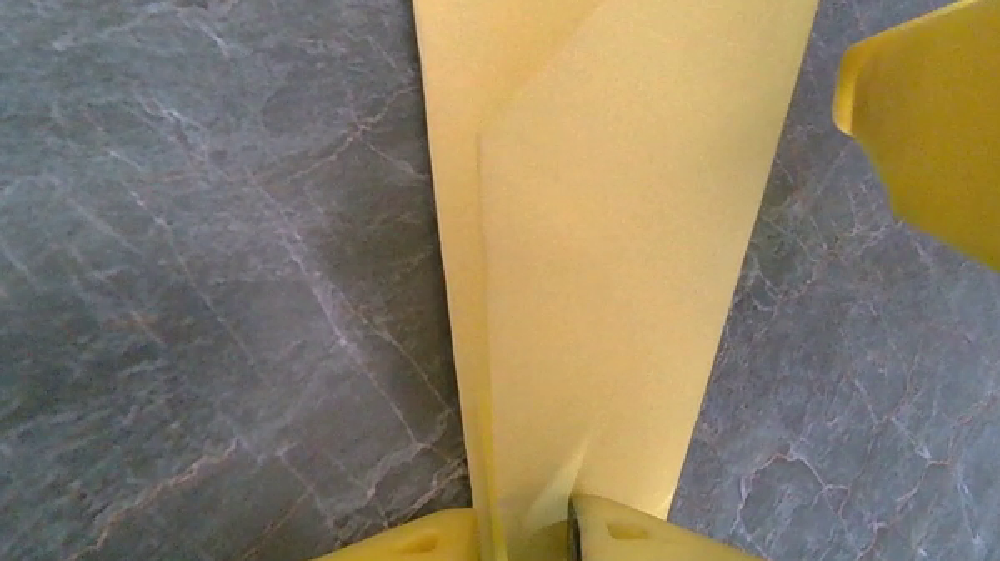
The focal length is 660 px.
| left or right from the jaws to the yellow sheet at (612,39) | Right |
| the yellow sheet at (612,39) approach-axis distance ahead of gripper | 5.3 centimetres |
